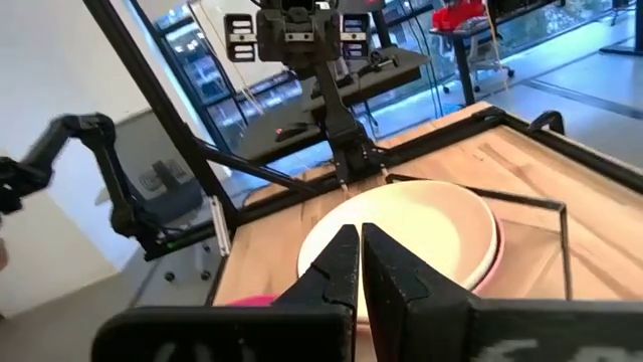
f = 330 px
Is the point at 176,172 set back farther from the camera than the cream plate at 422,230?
yes

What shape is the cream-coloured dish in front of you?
Round

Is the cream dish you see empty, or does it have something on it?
It's empty

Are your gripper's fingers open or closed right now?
My gripper looks closed, with its fingertips nearly touching.

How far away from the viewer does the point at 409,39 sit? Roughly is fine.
3.5m

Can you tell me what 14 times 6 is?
14 times 6 is 84.

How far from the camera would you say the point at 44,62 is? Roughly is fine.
2.3m

